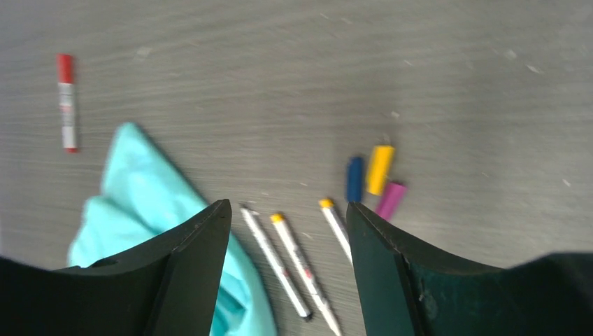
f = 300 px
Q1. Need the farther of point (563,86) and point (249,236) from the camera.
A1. Point (249,236) is the farther one.

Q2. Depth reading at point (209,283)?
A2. That's 11.2 cm.

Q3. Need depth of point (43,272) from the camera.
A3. Roughly 4.2 cm.

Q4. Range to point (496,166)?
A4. Close to 22.1 cm.

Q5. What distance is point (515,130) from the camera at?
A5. Around 21.4 cm.

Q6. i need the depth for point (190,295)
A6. Around 9.1 cm.

